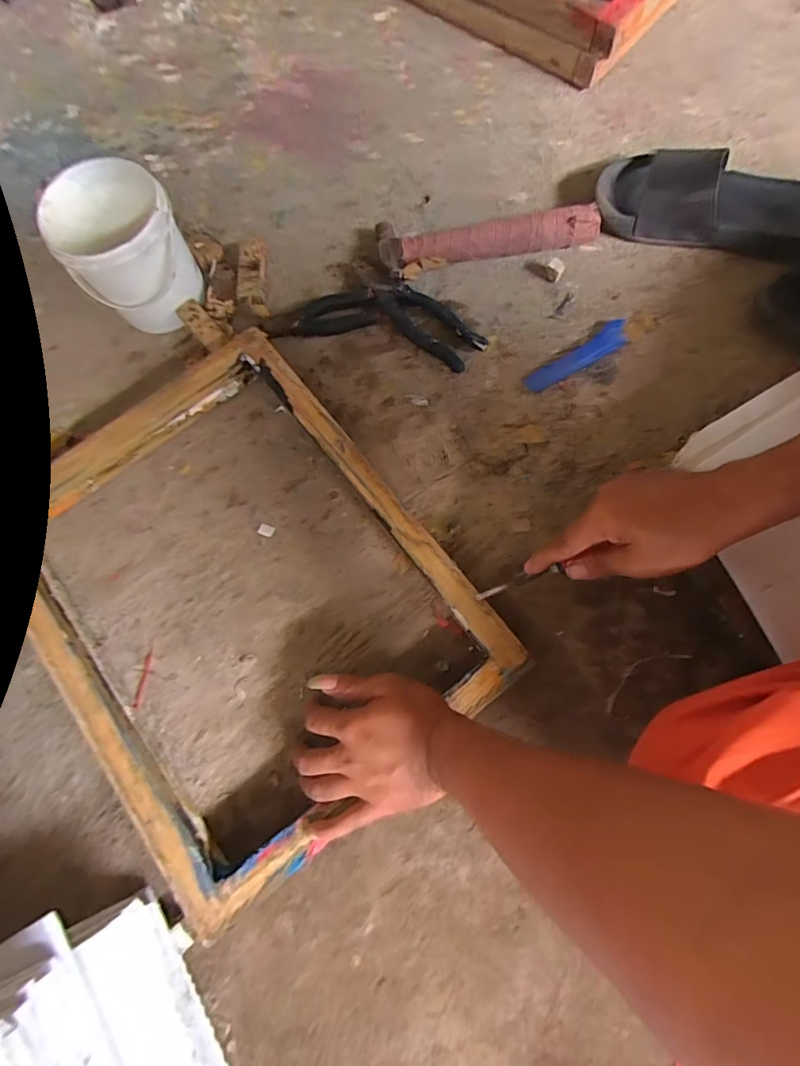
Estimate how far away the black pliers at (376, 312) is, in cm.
56.8
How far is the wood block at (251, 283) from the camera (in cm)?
58.3
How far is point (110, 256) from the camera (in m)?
0.472
